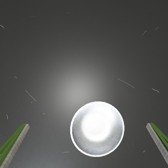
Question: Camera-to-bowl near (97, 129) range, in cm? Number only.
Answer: 22.9

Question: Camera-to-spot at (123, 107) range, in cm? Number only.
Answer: 23.9

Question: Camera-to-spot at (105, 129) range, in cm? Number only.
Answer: 23.0

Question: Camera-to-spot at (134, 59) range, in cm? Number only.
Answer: 24.4

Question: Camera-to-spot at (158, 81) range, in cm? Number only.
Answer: 24.7

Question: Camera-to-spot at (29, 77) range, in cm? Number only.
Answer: 22.5

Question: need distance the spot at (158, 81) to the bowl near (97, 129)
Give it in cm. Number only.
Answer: 17.3

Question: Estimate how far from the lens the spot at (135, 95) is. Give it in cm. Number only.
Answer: 24.2

